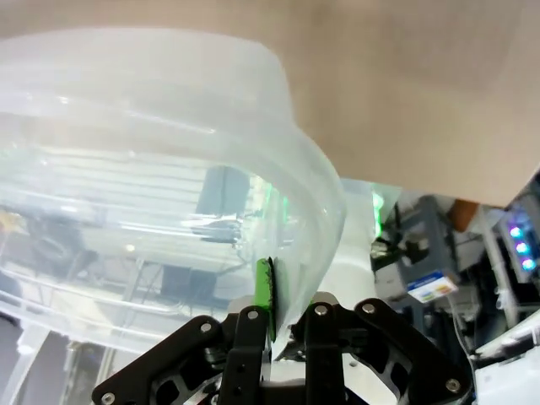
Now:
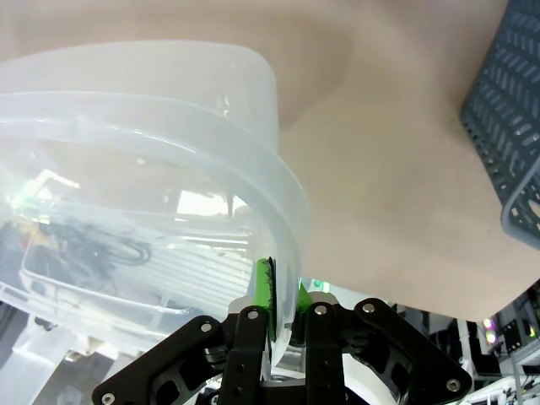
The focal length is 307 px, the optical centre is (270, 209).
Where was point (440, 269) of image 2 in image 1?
[405, 101]
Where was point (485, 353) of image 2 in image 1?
[522, 282]
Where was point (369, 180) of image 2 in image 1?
out of view
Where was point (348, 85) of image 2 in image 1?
out of view
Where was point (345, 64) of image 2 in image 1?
out of view
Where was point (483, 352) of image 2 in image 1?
[520, 280]
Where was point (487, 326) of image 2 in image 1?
[520, 251]
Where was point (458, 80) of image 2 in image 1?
out of view
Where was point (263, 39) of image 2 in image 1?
out of view
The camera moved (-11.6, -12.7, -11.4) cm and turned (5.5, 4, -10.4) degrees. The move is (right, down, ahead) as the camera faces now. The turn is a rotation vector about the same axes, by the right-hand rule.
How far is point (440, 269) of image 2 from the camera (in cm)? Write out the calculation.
Same point in image 1: (405, 101)
Lens distortion: too large to triangulate
Depth by eye ≈ 35.7 cm
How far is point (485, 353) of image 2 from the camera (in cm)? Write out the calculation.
Same point in image 1: (522, 282)
Lens distortion: too large to triangulate
Depth by eye ≈ 143.2 cm
